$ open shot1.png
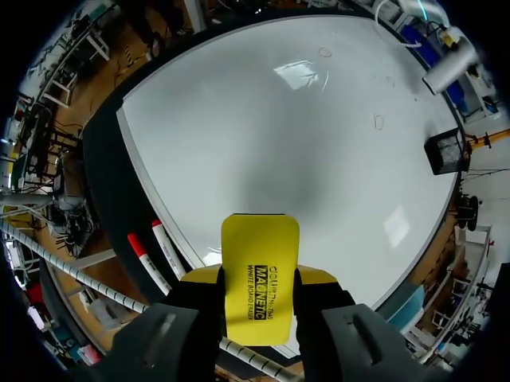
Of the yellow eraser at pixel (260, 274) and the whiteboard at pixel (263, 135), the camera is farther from the whiteboard.
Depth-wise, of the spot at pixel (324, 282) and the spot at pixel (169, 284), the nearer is the spot at pixel (324, 282).
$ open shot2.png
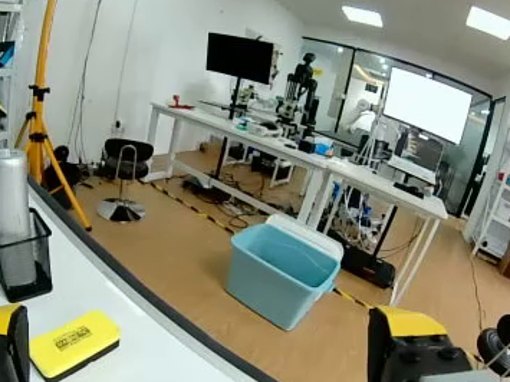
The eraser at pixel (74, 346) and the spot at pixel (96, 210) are 79.1 in apart.
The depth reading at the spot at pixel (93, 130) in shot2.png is 100.7 in.
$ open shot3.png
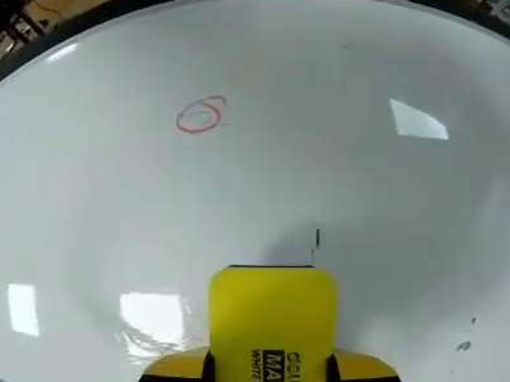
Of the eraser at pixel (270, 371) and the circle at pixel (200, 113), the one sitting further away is the circle.
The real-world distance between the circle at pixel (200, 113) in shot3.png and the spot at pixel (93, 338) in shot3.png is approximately 7.1 in.
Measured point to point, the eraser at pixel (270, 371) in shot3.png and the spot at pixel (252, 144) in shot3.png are 5.2 in apart.
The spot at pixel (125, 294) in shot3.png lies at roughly 6.2 in from the camera.
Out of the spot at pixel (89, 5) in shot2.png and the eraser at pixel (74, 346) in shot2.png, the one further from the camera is the spot at pixel (89, 5) in shot2.png.
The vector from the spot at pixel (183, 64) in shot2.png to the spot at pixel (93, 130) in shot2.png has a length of 52.5 in.
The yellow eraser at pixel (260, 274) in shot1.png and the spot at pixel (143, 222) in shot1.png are 7.7 in apart.
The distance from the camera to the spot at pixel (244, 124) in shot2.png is 84.8 in.
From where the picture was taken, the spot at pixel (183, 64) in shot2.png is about 127.8 in away.
